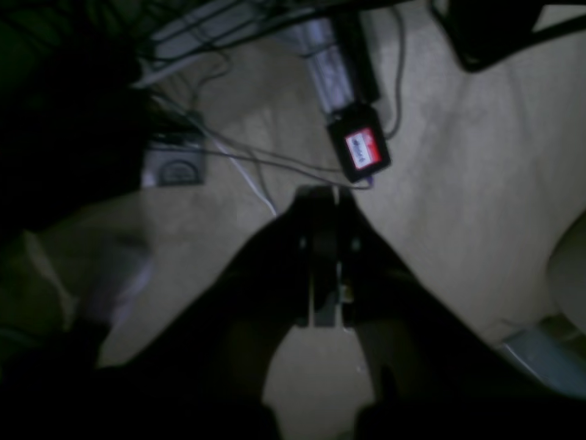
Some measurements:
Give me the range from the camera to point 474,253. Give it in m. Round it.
Estimated at 0.39 m.
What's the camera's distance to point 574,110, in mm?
Approximately 316 mm.
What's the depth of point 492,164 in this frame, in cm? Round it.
The depth is 33 cm.
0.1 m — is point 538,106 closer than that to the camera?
Nope.
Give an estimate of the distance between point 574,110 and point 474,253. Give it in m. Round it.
About 0.18 m.
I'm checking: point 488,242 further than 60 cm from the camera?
Nope.
